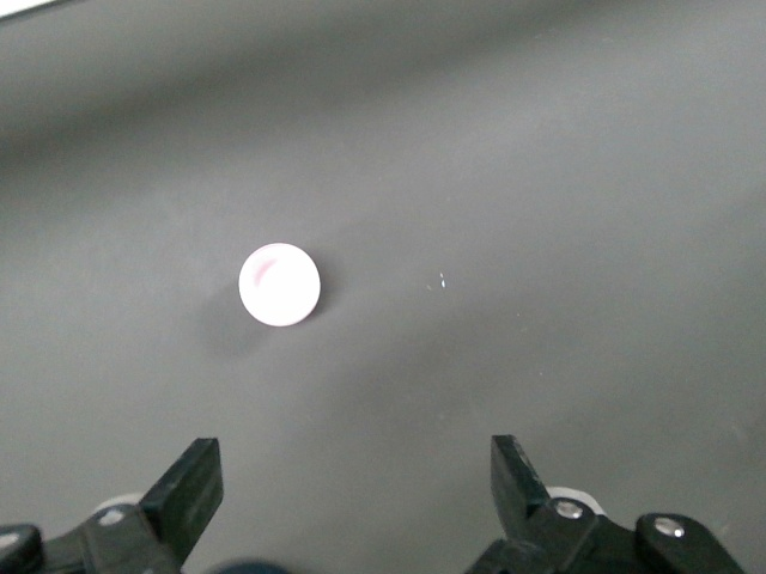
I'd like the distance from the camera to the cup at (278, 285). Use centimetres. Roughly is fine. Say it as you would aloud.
forty-six centimetres
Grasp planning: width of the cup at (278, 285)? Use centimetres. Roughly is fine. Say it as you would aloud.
eight centimetres
